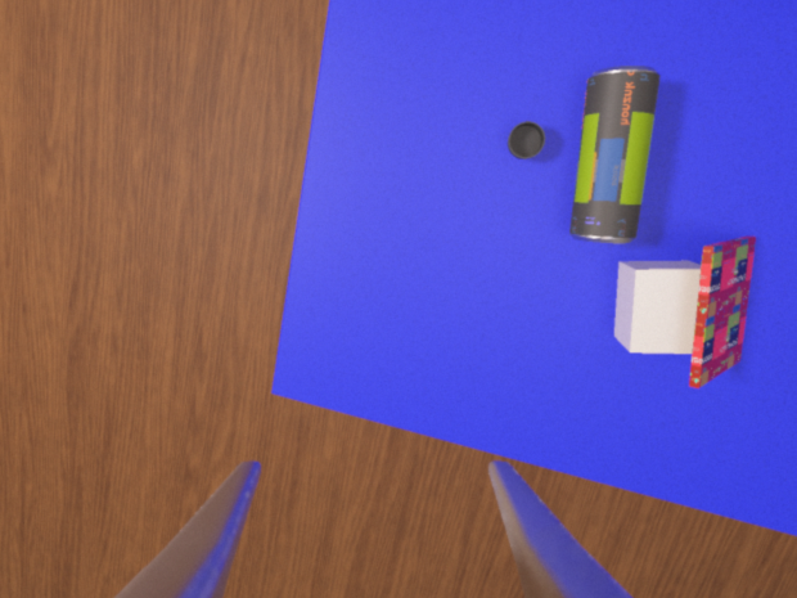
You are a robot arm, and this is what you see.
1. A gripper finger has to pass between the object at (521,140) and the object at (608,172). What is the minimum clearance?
3 centimeters.
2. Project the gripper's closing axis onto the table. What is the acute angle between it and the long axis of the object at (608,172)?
89 degrees.
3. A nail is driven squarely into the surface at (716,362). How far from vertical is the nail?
48 degrees.
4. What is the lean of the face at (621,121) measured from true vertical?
83 degrees.
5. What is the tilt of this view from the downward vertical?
15 degrees.
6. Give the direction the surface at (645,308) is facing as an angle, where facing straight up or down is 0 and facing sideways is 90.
0 degrees.
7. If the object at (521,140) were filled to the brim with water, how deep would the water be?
2 centimeters.
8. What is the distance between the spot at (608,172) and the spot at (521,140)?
9 centimeters.
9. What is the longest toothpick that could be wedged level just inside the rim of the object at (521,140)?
3 centimeters.
